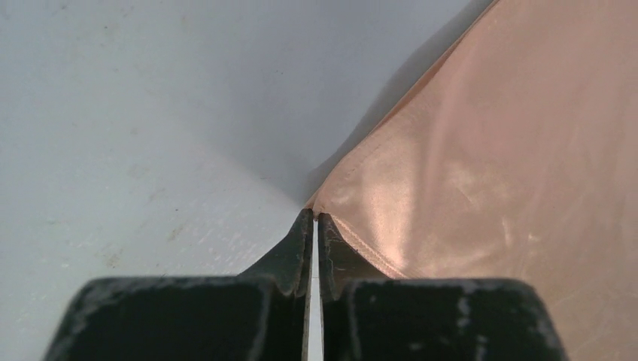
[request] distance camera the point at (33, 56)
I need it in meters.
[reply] Around 0.104 meters.
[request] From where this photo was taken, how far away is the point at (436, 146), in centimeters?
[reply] Around 15.3 centimeters.
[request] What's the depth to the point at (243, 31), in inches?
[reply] Around 4.5 inches.
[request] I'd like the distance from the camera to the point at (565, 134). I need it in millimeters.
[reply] Around 169 millimeters.
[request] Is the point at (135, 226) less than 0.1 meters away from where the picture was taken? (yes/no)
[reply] No.
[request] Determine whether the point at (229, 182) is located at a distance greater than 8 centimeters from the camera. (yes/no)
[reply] Yes.
